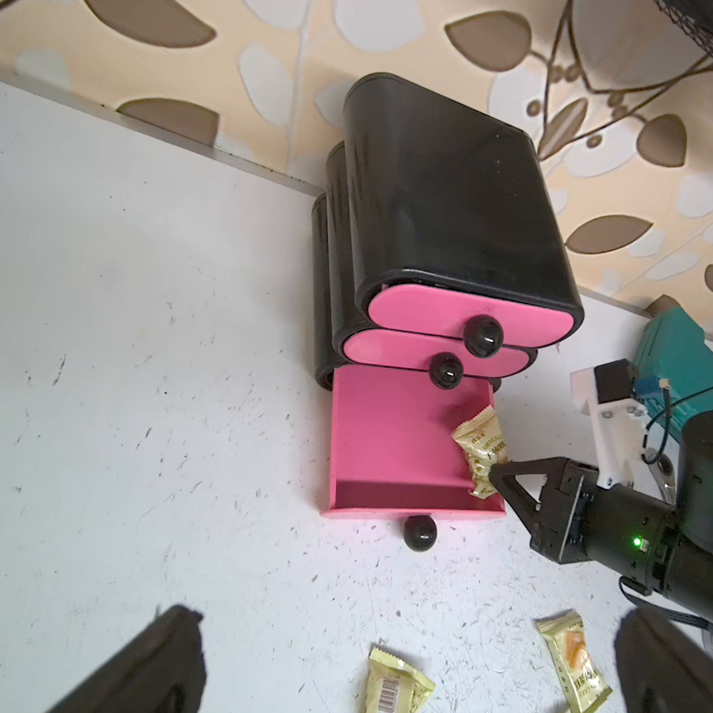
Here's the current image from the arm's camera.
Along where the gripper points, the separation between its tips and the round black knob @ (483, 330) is ten inches.
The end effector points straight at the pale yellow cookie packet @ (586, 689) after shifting six inches right and fourteen inches down.
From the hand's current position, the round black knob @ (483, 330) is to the right.
